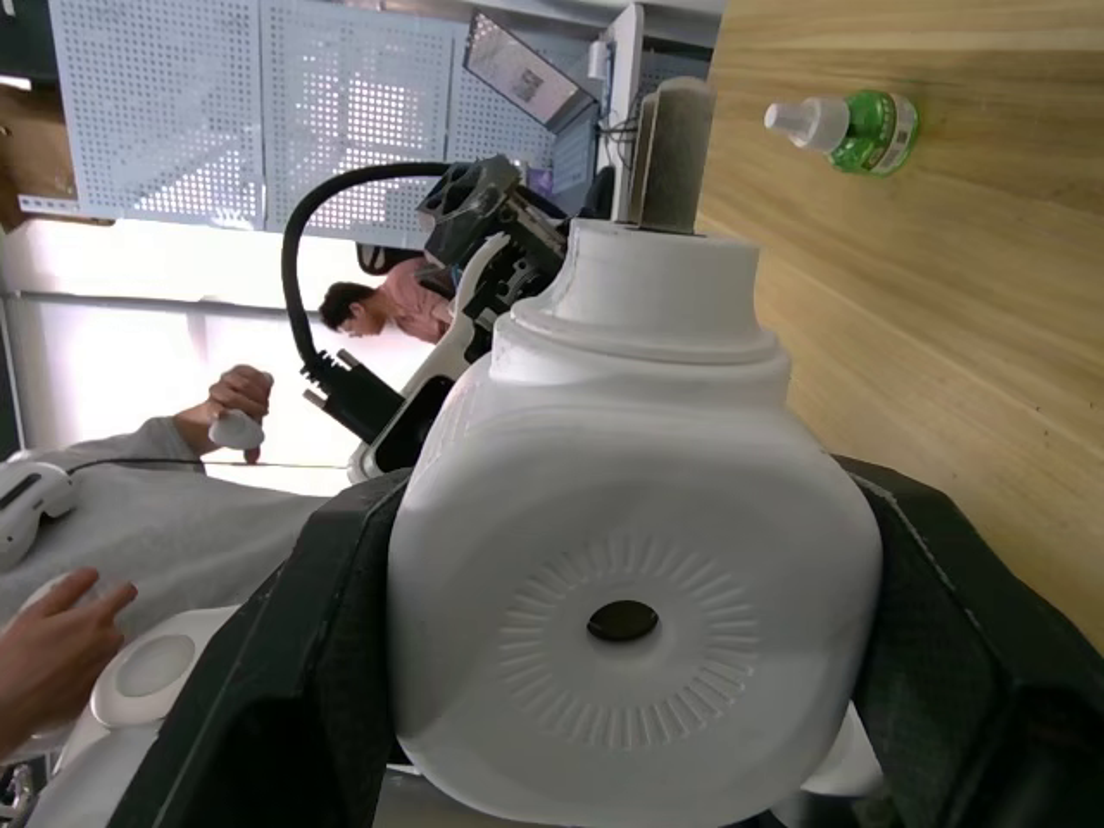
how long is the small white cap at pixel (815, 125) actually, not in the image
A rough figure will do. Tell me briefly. The estimated length of the small white cap at pixel (815, 125) is 0.05 metres.
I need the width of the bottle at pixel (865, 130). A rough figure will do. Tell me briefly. Side to side, the width of the bottle at pixel (865, 130) is about 0.04 metres.
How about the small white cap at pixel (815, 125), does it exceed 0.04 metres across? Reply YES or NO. NO.
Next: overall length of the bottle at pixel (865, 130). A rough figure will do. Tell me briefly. The span of the bottle at pixel (865, 130) along its longest direction is 0.09 metres.
